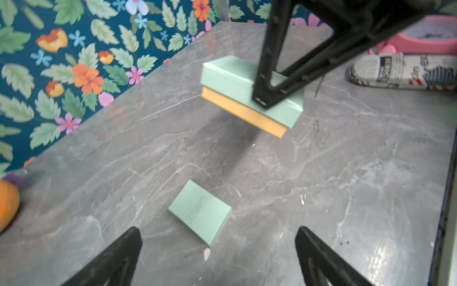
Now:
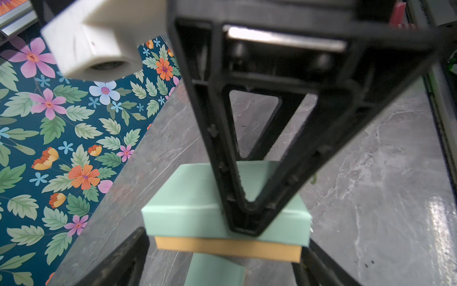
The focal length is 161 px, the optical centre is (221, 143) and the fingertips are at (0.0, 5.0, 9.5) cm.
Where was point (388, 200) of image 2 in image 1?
[381, 202]
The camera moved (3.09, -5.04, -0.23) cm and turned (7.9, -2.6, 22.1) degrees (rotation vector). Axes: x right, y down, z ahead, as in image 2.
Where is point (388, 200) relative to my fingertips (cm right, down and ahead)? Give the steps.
In image 1: (381, 202)
Lens distortion: small
With the camera's turn undone = (381, 202) rotated by (-7.9, 2.6, -22.1) degrees = (418, 158)
Parallax in y = 158 - 200 = -42 px
Pixels from centre = 158 - 143 = 15 px
Depth = (focal length × move down - pixels from centre × move ahead) / parallax = (161 × (-5.04) - 15 × (-0.23)) / (-42) = (-811.44 - (-3.45)) / (-42) = -807.99 / (-42) = 19.2 cm
Right of the camera ≈ 20.0 cm
Down from the camera ≈ 6.4 cm
Offset = (right, down, depth) - fingertips = (20.0, 6.4, 19.2) - (0.0, 5.0, 9.5) = (20.0, 1.4, 9.7) cm
Between the fingers? no
